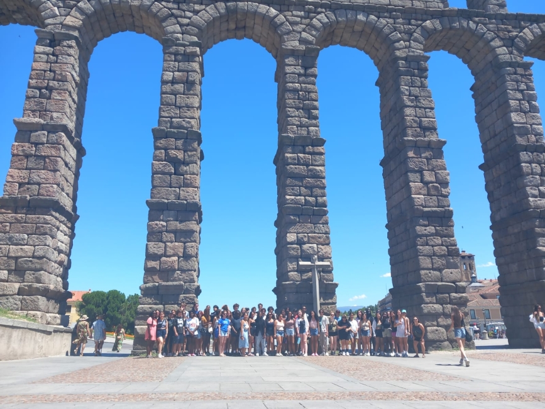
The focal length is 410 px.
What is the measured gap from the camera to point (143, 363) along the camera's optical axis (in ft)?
33.5

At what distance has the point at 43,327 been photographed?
12336 mm

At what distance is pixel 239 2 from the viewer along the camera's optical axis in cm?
1680

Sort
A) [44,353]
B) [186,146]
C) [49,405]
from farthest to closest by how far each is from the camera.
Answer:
[186,146] > [44,353] > [49,405]

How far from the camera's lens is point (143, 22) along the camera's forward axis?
17047mm

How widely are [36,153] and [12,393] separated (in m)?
10.5

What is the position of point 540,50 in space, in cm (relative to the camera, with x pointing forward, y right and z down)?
(1952, 1290, -743)

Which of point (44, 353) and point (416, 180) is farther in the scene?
point (416, 180)

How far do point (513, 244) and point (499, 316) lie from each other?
64.5 metres

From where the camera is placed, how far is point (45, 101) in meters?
14.7

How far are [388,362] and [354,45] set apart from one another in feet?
45.5

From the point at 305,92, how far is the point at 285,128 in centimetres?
175

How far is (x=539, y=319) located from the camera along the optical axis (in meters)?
13.4

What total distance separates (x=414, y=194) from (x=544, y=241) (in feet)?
17.0

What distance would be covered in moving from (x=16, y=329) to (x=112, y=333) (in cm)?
4956

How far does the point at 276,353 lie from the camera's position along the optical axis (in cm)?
1288

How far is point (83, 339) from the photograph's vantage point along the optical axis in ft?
47.0

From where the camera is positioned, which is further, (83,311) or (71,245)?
(83,311)

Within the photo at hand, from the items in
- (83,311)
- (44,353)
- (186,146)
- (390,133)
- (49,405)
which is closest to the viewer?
(49,405)

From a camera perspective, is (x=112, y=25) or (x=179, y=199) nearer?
(x=179, y=199)

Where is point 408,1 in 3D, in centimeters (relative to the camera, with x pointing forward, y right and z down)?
(1814, 608, -908)

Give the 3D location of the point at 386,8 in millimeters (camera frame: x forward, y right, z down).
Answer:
(17625, 4978, -8520)

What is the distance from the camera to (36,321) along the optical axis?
495 inches
